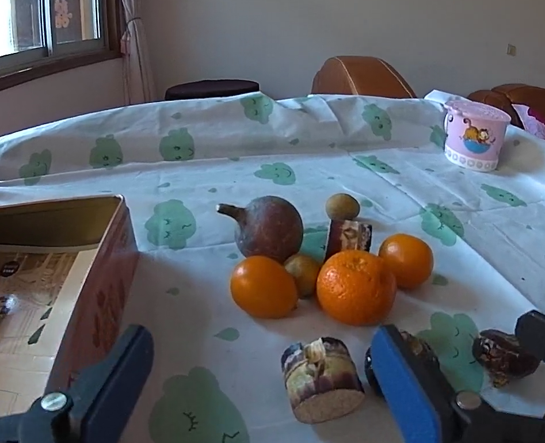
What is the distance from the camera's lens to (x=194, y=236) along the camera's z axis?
27.2cm

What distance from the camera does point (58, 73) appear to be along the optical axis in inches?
56.20

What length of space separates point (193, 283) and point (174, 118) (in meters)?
0.28

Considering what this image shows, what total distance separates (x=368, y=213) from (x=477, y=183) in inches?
7.90

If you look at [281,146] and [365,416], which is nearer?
[365,416]

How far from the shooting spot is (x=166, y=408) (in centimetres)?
14.1

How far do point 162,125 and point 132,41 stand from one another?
6.684ft

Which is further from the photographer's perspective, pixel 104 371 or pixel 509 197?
pixel 509 197

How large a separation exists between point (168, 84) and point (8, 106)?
4.687 ft

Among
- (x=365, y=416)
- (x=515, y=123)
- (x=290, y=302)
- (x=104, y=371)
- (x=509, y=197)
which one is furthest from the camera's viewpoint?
(x=515, y=123)

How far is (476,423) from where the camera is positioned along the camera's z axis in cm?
6.0

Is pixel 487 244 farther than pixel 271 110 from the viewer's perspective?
No

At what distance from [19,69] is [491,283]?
5.762 ft

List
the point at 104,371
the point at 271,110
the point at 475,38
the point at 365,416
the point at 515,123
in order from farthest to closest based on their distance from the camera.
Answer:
the point at 475,38 > the point at 515,123 > the point at 271,110 > the point at 365,416 > the point at 104,371

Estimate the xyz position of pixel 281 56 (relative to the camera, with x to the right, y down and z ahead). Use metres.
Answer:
(0.068, -1.179, 2.312)

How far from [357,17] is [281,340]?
100.32 inches

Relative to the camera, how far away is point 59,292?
0.20 m

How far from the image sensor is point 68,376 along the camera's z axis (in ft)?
0.37

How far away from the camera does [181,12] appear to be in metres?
2.15

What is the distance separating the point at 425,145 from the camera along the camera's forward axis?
495 millimetres

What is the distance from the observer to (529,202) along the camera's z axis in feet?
1.15

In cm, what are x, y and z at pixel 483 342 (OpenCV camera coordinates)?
(11.1, 6.1, 15.2)

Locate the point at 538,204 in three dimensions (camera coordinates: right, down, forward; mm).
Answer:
(331, -25, 345)
